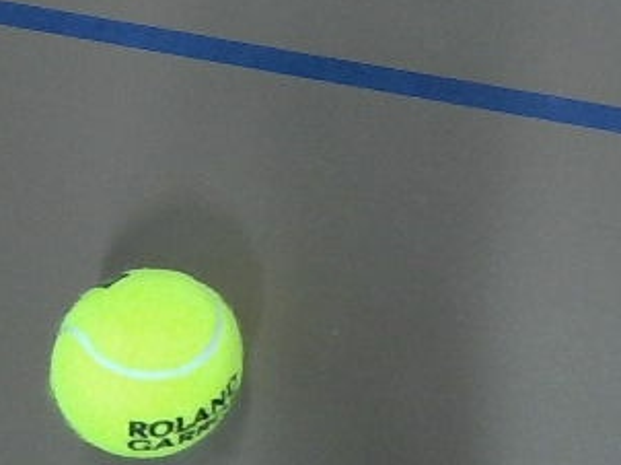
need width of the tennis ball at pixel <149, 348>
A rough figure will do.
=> 7 cm
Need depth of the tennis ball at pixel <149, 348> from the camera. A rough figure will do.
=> 33 cm
